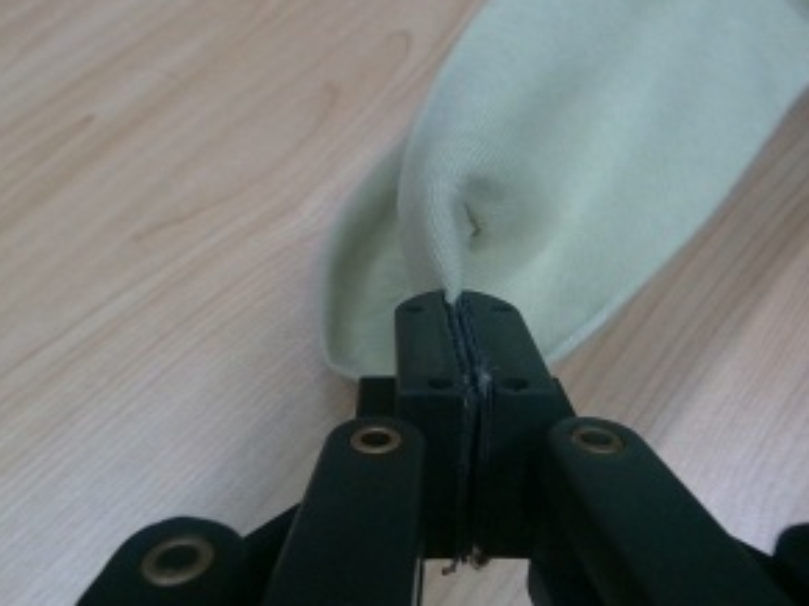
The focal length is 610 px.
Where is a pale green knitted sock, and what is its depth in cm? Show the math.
Location: (613, 95)
Edge pixels: (461, 39), (677, 248)
Size in pixels = sqrt((677 - 461)**2 + (248 - 39)**2) = 301 px
Actual size ~ 6.4 cm
Depth = focal length * actual size / size in pixels = 610 * 6.4 / 301 = 13.0 cm
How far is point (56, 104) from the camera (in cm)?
23.6
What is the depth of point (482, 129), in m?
0.119
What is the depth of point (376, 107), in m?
0.237
